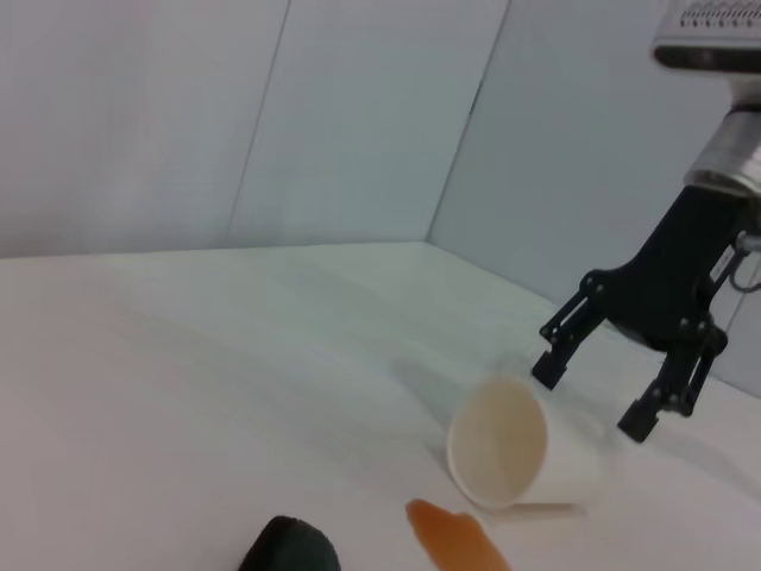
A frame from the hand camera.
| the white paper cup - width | 8.5 cm. |
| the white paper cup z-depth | 40.9 cm. |
